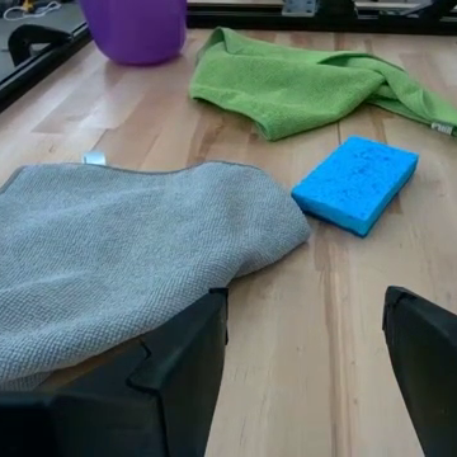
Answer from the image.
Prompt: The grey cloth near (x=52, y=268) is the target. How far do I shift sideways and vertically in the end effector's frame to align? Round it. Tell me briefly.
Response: Go 14 cm left and 5 cm down.

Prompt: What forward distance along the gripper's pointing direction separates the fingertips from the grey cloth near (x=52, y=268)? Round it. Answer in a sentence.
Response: The along-axis distance from the fingertips to the grey cloth near (x=52, y=268) works out to 13 cm.

